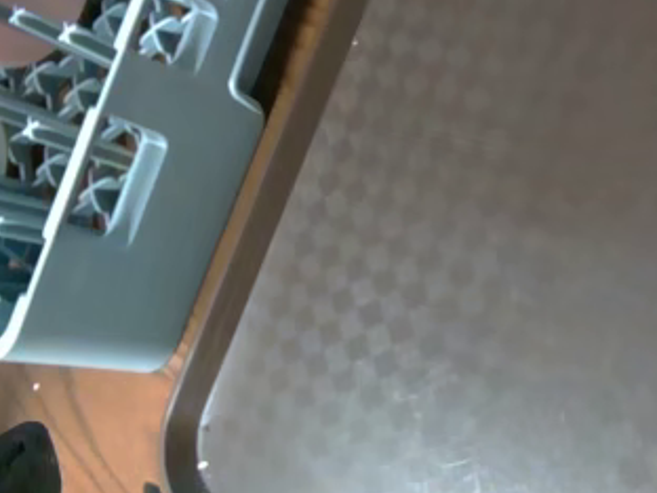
Work out how far the surface at (523, 298) is from the camera's viewpoint.
A: 19 cm B: 46 cm C: 29 cm D: 12 cm

C

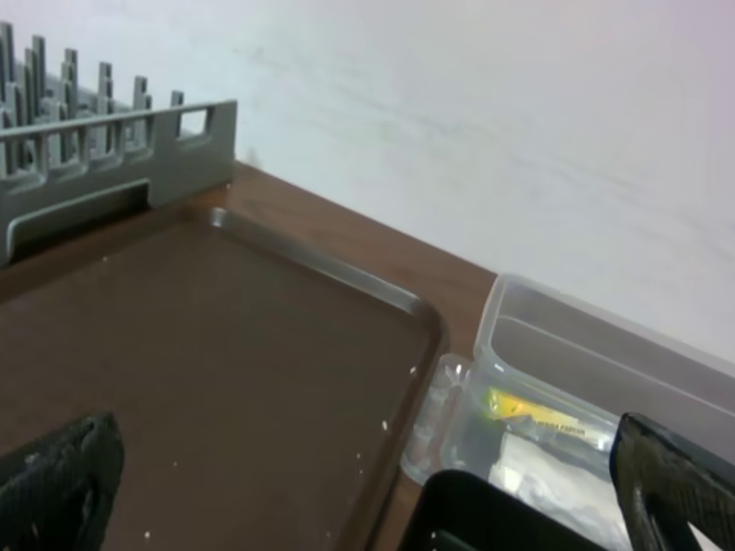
Work out how far the surface at (726, 391) is from the camera's viewpoint.
A: 57 cm B: 22 cm C: 13 cm D: 35 cm

D

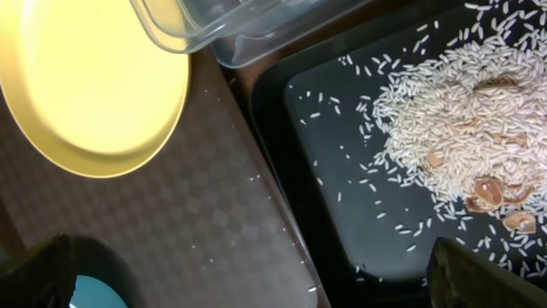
Work out how far the surface at (90, 78) is from the camera's viewpoint.
A: 63 cm B: 29 cm C: 43 cm D: 20 cm

B

